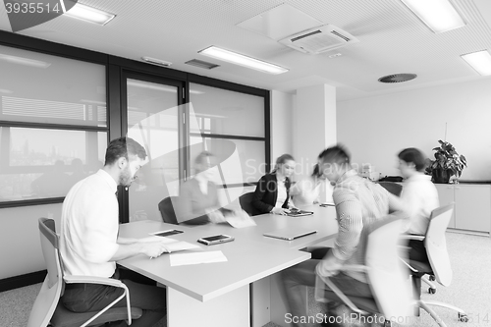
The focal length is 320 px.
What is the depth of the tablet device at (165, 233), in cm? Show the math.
Endpoints: (154, 235), (182, 230)
Actual span ≈ 24.9 cm
Span in the image = √((182 - 154)² + (235 - 230)²) = 28 px
Distance from the camera = focal length × actual span / span in the image = 320 × 24.9 / 28 = 284.6 cm
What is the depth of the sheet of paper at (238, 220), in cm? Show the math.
Endpoints: (226, 222), (252, 218)
Actual span ≈ 25.1 cm
Span in the image = √((252 - 226)² + (222 - 218)²) = 26 px
Distance from the camera = focal length × actual span / span in the image = 320 × 25.1 / 26 = 308.9 cm
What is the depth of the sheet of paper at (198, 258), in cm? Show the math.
Endpoints: (169, 260), (224, 255)
Actual span ≈ 35.3 cm
Span in the image = √((224 - 169)² + (260 - 255)²) = 55 px
Distance from the camera = focal length × actual span / span in the image = 320 × 35.3 / 55 = 205.4 cm
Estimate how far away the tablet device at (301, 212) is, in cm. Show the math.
Endpoints: (286, 212), (313, 214)
Actual span ≈ 30.6 cm
Span in the image = √((313 - 286)² + (214 - 212)²) = 27 px
Distance from the camera = focal length × actual span / span in the image = 320 × 30.6 / 27 = 362.7 cm
